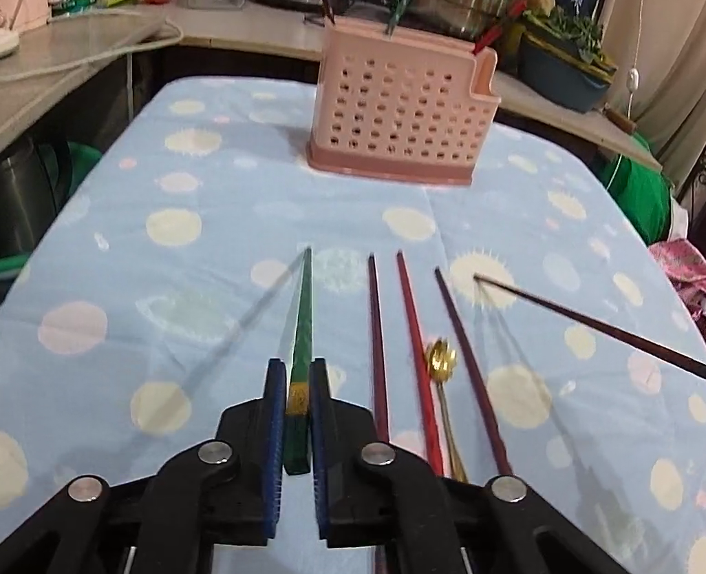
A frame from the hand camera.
> please estimate depth for point (261, 573)
Use a full sentence.
The estimated depth of point (261, 573) from the camera is 16.8 centimeters.
> Need depth of point (155, 399) from the camera. Use a full sentence.
By my estimate, point (155, 399) is 21.6 centimeters from the camera.
> Would point (363, 258) be more than 60 centimeters from the camera in this shot? Reply YES or NO.
NO
> Which of point (209, 158) and point (426, 493) is at the greater distance from the camera? Use a full sentence.
Between point (209, 158) and point (426, 493), the greater distance from the camera belongs to point (209, 158).
> Relative to the camera, is point (186, 523) farther off than point (454, 179)? Reply YES or NO.
NO
